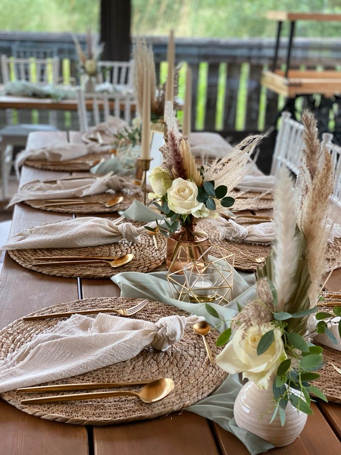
Measured from the camera, the cream cloth napkin at pixel x=76, y=188 is 2.12 metres away.
The distance from the camera to the round woven placemat at pixel x=100, y=269 minus the distance to the gold knife at pixel x=82, y=386 comes out to 0.39 metres.
The camera depth at the gold spoon at pixel x=143, y=395 is 1.23 metres.
The distance between the camera and the dried flower arrangement at pixel x=287, y=287 comes out to 1.07 metres.
